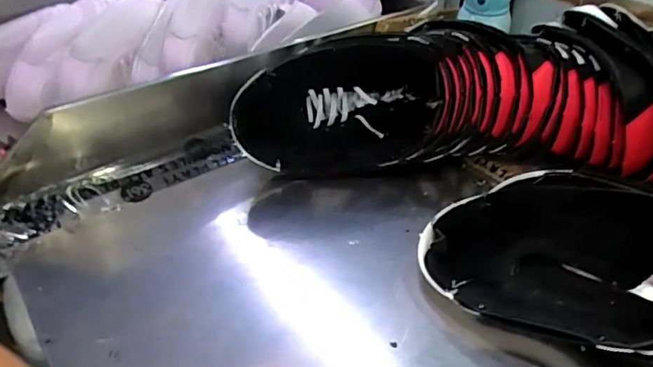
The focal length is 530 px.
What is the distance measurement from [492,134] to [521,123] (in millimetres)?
35

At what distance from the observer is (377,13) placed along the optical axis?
876mm

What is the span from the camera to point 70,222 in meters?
0.59

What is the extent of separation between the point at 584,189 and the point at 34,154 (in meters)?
0.56

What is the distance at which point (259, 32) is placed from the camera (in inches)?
30.63

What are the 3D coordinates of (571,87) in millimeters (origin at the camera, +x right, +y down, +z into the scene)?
(272, -107, 565)

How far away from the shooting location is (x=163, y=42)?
73.0 centimetres

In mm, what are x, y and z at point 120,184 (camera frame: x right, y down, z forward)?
(-239, 1, 640)

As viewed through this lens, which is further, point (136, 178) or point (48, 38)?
point (48, 38)

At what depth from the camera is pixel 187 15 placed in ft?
2.55

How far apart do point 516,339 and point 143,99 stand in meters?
0.50

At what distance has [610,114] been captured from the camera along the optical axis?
0.54 meters

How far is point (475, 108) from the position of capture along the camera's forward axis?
578mm

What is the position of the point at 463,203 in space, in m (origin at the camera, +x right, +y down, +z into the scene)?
(0.138, 0.020, 0.520)

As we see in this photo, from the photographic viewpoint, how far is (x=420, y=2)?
2.757 feet

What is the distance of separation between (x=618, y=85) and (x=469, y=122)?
6.28 inches

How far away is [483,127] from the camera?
587 mm

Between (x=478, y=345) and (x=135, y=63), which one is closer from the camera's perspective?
(x=478, y=345)

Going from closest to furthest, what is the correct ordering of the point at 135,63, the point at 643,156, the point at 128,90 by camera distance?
the point at 643,156
the point at 128,90
the point at 135,63

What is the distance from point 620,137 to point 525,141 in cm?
9.9

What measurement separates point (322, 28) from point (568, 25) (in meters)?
0.32

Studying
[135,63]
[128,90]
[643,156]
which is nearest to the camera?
[643,156]

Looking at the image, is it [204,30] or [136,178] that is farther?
[204,30]
